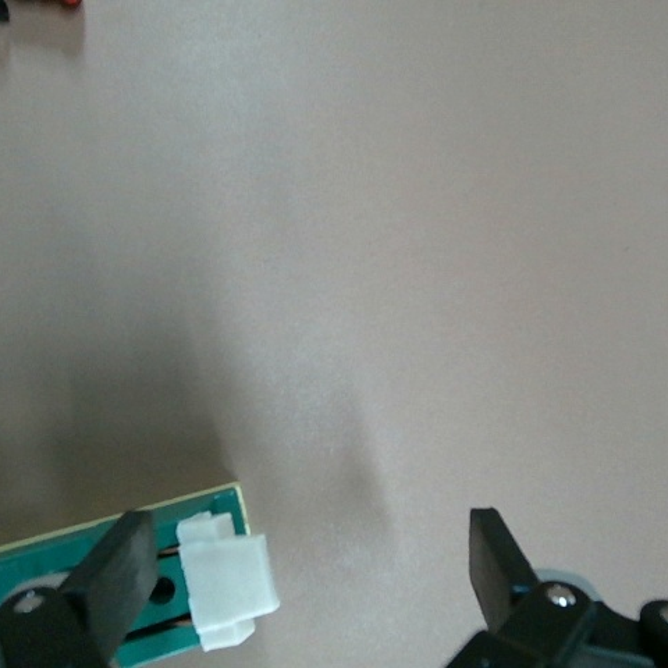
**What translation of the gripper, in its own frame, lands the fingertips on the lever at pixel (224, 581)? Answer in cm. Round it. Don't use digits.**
left: three centimetres / down: one centimetre / back: zero centimetres

